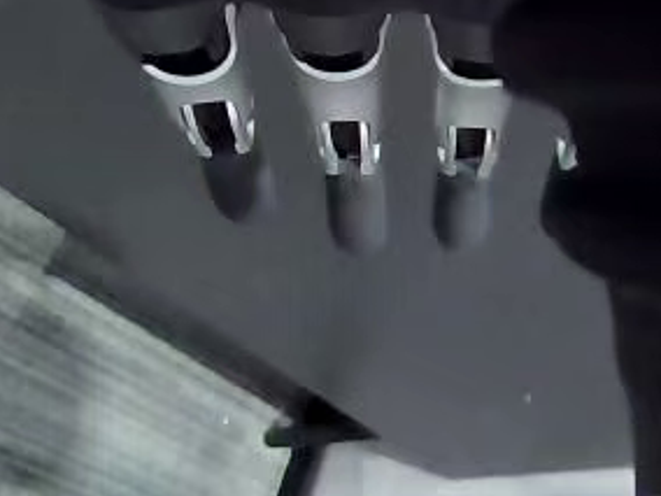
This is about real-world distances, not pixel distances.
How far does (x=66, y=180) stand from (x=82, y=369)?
32.6 centimetres

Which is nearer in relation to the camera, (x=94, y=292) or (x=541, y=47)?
(x=541, y=47)

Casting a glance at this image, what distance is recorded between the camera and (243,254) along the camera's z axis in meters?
0.445

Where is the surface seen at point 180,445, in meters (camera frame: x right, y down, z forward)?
(-0.149, 0.202, 0.746)

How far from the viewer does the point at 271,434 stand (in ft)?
2.628

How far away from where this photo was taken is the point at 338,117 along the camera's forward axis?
0.511 ft

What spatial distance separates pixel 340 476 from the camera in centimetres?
75.7

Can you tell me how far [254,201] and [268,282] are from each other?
29.0cm

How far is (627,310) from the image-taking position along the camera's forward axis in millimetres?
60

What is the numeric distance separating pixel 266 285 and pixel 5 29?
0.185 meters

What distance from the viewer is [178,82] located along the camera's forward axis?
133 mm

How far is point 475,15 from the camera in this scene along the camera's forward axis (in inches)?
2.62

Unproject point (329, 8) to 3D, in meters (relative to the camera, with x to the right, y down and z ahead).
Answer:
(0.000, -0.023, 0.075)

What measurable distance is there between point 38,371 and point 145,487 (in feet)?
0.475

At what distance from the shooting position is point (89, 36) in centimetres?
34.0

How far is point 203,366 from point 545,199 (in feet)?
2.454

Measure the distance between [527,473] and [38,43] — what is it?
445mm

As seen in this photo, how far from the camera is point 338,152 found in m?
0.168

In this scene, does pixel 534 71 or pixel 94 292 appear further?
pixel 94 292

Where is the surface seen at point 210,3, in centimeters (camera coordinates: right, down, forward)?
(-1.2, -2.6, 8.7)
